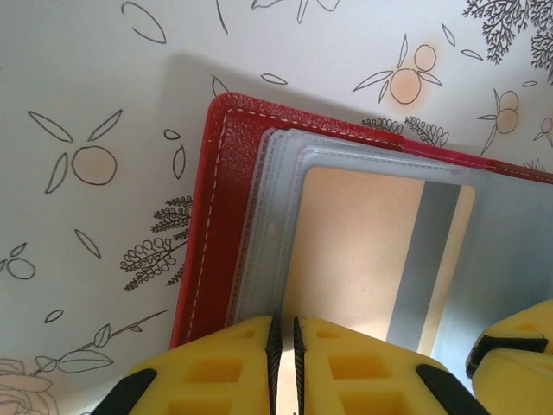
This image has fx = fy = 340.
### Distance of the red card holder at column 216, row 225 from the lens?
78 mm.

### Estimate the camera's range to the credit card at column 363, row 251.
96 mm.

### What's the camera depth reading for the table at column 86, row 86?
73 mm.

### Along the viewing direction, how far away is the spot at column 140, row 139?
79 mm.

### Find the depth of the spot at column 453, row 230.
109 mm.

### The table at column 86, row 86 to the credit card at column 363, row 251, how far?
80 mm.

